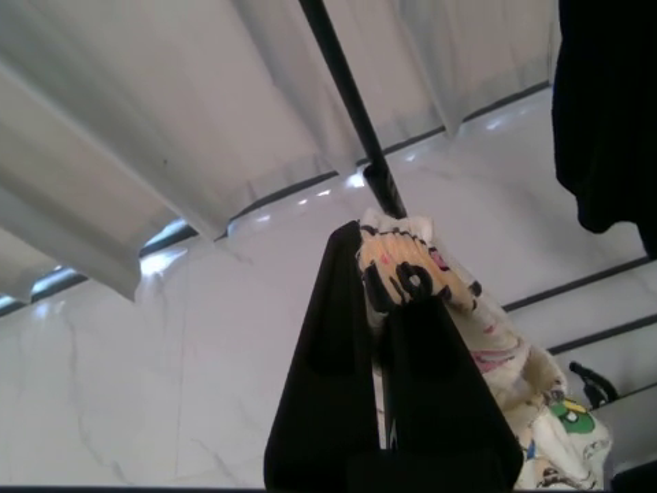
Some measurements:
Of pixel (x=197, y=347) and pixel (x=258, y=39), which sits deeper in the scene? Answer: pixel (x=197, y=347)
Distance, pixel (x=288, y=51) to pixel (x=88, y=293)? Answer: 1.29 metres
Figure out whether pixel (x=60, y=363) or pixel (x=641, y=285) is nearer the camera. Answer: pixel (x=641, y=285)
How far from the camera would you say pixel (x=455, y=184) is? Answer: 1.44 metres
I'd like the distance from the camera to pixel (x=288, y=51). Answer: 1.28 metres
